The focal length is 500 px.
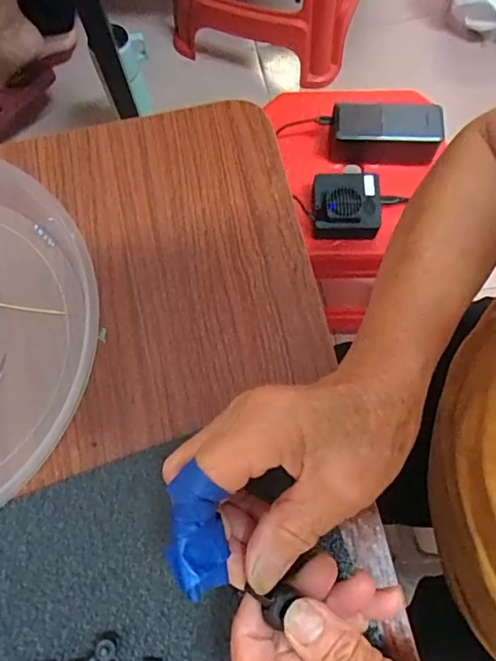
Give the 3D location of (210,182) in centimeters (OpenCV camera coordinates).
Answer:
(-2.5, -9.9, 33.4)

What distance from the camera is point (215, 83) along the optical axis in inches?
42.62

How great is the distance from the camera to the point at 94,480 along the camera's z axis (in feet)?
0.898

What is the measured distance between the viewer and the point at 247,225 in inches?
12.77

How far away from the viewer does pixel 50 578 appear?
0.261 m

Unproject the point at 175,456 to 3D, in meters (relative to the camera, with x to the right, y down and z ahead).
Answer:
(-0.034, 0.059, 0.233)

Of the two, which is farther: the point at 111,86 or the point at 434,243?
the point at 111,86

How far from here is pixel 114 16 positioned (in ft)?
3.253

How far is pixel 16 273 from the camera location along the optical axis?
31.6 centimetres

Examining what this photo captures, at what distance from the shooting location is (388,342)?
0.791ft

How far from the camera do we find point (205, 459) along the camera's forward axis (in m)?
0.193

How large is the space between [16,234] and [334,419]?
0.791 feet

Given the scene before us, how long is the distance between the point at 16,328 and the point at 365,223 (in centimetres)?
40.3

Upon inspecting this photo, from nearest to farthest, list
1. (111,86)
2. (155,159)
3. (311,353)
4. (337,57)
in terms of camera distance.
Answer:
(311,353)
(155,159)
(111,86)
(337,57)

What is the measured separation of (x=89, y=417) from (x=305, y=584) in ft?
0.494

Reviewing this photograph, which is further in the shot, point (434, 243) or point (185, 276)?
point (185, 276)

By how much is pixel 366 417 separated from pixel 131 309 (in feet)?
0.544

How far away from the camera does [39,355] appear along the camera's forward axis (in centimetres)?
30.4

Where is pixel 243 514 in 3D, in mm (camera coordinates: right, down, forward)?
(-2, 86, 233)

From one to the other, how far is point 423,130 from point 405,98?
9.6 centimetres

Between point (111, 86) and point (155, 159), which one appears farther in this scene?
point (111, 86)

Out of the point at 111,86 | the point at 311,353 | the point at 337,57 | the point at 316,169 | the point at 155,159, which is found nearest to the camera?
the point at 311,353

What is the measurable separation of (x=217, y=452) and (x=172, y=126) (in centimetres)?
24.2
